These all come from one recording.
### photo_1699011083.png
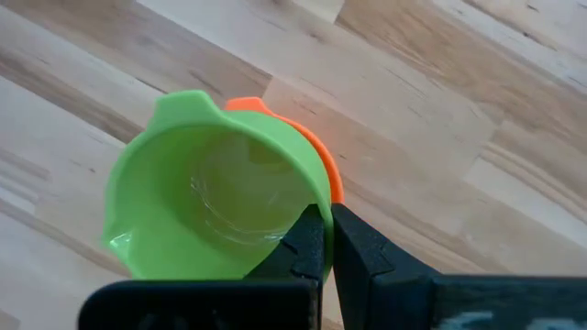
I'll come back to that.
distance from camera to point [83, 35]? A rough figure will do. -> 20 centimetres
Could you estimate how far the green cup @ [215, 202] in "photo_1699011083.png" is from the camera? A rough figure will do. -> 14 centimetres
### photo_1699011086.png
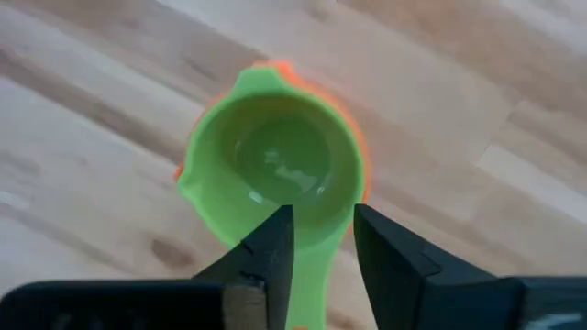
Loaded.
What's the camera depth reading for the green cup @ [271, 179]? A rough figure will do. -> 19 centimetres
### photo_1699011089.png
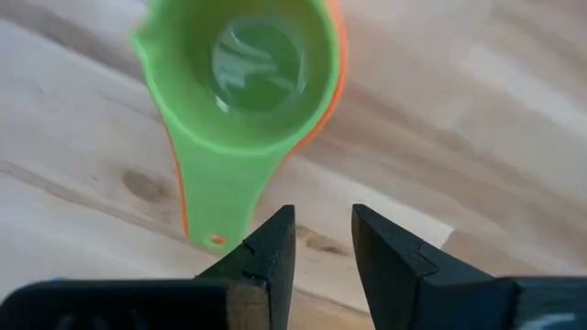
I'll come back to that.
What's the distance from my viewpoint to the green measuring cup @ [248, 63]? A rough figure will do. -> 17 centimetres
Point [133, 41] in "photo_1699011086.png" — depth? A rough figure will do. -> 18 centimetres
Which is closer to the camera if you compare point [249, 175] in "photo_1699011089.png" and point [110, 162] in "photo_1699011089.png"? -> point [249, 175] in "photo_1699011089.png"
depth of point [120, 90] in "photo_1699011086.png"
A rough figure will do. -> 19 centimetres
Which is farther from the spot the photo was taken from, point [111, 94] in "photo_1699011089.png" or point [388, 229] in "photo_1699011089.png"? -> point [111, 94] in "photo_1699011089.png"
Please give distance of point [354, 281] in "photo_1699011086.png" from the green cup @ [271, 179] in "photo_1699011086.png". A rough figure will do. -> 9 centimetres
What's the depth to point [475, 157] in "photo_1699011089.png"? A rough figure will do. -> 19 centimetres
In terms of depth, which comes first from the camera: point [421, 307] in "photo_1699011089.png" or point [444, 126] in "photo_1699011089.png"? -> point [421, 307] in "photo_1699011089.png"
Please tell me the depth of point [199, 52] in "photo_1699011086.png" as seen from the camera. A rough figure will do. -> 18 centimetres
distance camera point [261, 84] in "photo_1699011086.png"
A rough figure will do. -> 12 centimetres
